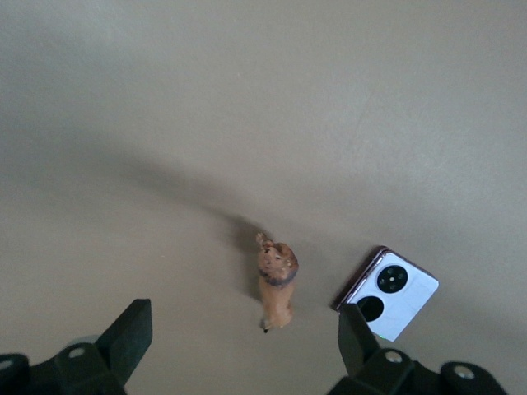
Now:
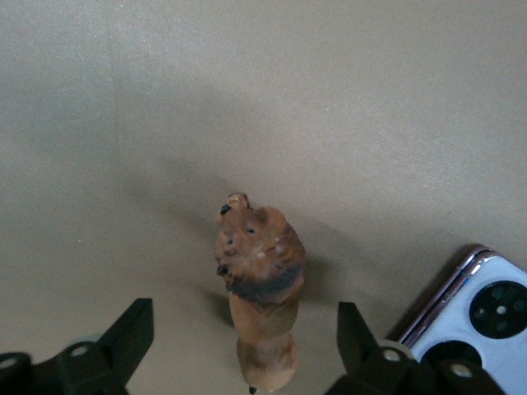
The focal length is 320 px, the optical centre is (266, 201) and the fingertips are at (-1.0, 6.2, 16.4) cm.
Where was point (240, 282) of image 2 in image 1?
[275, 280]
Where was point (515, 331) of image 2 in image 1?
[398, 288]
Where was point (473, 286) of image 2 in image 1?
[378, 268]
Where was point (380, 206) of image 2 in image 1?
[332, 231]
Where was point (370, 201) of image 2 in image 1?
[326, 229]
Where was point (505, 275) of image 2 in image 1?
[394, 262]
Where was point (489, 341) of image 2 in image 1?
[387, 294]
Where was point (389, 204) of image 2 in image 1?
[336, 230]
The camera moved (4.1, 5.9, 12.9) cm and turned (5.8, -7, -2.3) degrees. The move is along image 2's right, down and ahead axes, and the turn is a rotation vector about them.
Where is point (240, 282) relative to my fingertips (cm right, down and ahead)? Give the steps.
Same point in image 1: (275, 280)
Lens distortion: small
Without the rotation = (275, 280) rotated by (-5.8, 7, 2.3) degrees = (311, 318)
Disparity in x = 311 − 240 = 71 px
Pixels from centre = 311 − 266 = 45 px
Depth = (focal length × move right − pixels from centre × move ahead) / disparity = (320 × 4.1 − 45 × 12.9) / 71 = (1312 − 580.5) / 71 = 731.5 / 71 = 10.3 cm
Right of the camera = (x − centre x) × depth / focal length = (240 − 266) × 10.3 / 320 = -0.8 cm
Down from the camera = (y − centre y) × depth / focal length = (282 − 201) × 10.3 / 320 = 2.6 cm
Offset = (right, down, depth) − fingertips = (-0.8, 2.6, 10.3) − (-1.0, 6.2, 16.4) = (0.2, -3.6, -6.1) cm
Is that point where the fingertips would close? no
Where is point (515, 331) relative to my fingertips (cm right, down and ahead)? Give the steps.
Same point in image 1: (398, 288)
Lens distortion: small
Without the rotation = (398, 288) rotated by (-5.8, 7, 2.3) degrees = (448, 337)
Disparity in x = 448 − 515 = -67 px
Pixels from centre = 448 − 266 = 182 px
Depth = (focal length × move right − pixels from centre × move ahead) / disparity = (320 × 4.1 − 182 × 12.9) / (-67) = (1312 − 2347.8) / (-67) = -1035.8 / (-67) = 15.5 cm
Right of the camera ≈ 12.2 cm
Down from the camera ≈ 6.4 cm
Offset = (right, down, depth) − fingertips = (12.2, 6.4, 15.5) − (-1.0, 6.2, 16.4) = (13.2, 0.2, -0.9) cm
Is that point where the fingertips would close? no
